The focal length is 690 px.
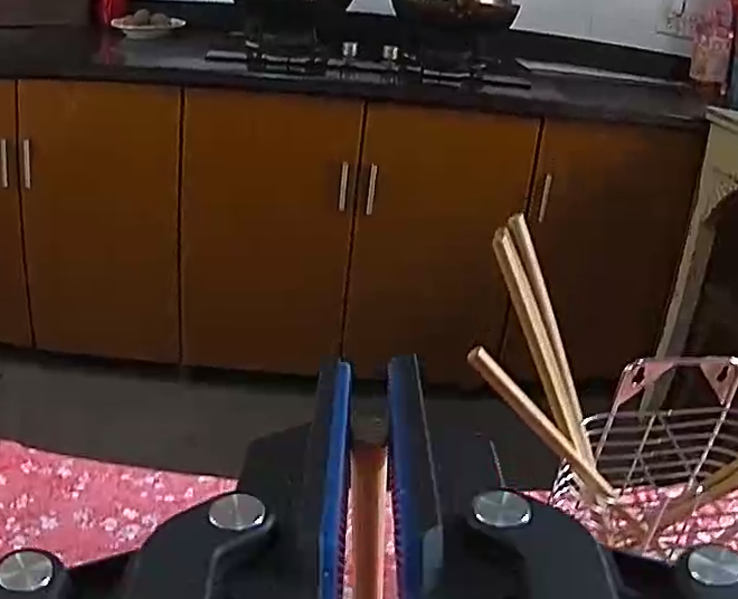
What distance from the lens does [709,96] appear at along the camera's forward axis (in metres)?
1.668

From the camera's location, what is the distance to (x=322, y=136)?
4.343 feet

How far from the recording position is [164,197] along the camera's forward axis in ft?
4.457

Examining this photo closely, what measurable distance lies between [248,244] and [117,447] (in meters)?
0.503

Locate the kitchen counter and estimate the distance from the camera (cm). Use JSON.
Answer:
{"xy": [152, 50], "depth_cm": 137.8}

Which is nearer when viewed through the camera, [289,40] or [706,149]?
[706,149]

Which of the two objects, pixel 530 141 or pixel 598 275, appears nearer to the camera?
pixel 530 141

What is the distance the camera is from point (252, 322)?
4.946 feet

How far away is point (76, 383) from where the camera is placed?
1480 millimetres

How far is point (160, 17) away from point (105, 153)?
0.518 m

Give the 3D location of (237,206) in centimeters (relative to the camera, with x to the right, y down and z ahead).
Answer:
(-26.7, -18.7, 137.7)

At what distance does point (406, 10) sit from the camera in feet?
4.725

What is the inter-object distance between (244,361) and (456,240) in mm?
549

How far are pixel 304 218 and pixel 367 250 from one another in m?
0.149

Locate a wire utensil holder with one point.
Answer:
[665, 459]

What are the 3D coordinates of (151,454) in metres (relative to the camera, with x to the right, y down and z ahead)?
(-0.432, 0.319, 1.318)

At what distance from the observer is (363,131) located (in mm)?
1324

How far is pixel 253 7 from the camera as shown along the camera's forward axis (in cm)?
138.7

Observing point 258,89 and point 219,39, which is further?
point 219,39
